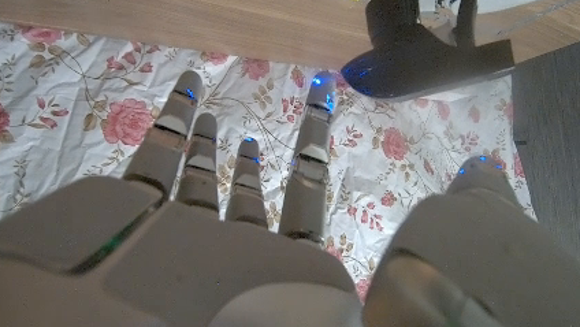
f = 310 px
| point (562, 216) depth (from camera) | 1.59 metres |
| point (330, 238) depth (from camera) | 0.64 metres |
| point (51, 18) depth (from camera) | 0.46 metres |
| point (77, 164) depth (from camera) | 0.50 metres |
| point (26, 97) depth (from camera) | 0.48 metres |
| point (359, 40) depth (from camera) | 0.58 metres |
